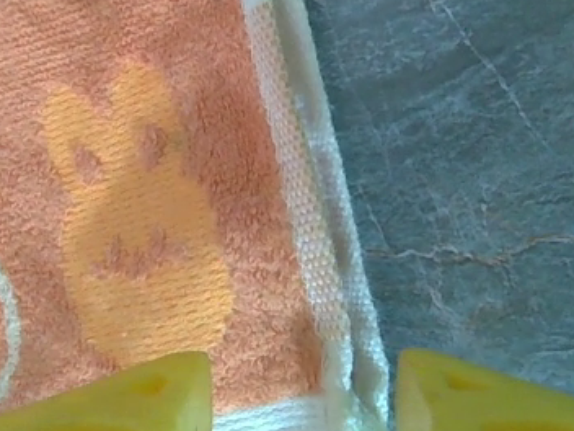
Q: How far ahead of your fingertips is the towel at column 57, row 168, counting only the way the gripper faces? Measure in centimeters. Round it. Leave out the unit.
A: 4
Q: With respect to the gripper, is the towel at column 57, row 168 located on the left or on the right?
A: left
